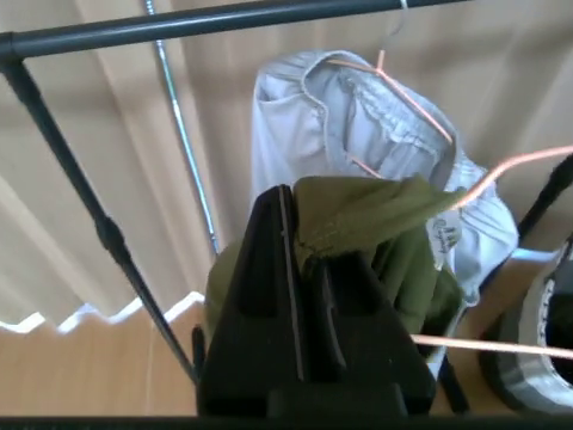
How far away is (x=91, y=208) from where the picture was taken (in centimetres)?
51.1

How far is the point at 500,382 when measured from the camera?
43.22 inches

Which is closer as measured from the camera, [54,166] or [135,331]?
[54,166]

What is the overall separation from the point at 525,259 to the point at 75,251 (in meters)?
1.514

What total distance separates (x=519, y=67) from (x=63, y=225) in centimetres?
106.5

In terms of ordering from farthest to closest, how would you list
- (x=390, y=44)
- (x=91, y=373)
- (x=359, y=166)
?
(x=91, y=373)
(x=390, y=44)
(x=359, y=166)

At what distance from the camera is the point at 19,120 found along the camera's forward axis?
701 millimetres

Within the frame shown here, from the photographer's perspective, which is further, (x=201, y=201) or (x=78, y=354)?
(x=78, y=354)

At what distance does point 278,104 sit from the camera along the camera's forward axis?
573mm

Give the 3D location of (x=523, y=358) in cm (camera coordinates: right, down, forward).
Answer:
(54.5, 33.2, 92.4)

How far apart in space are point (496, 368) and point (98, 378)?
1202mm

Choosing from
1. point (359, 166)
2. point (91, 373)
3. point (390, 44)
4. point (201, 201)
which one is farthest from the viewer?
point (91, 373)

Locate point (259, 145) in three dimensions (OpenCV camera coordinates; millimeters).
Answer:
(-48, -122, 681)

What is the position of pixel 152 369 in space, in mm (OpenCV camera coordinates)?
(-437, 503, 1238)

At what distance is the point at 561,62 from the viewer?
31.15 inches

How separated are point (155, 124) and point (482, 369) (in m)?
1.175

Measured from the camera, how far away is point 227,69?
2.322ft

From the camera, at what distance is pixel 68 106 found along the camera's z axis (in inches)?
26.53

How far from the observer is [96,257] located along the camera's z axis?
1071 mm

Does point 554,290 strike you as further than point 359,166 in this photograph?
Yes

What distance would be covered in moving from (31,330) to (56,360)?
167 mm

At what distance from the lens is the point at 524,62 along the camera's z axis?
30.58 inches

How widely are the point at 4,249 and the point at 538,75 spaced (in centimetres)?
132.9
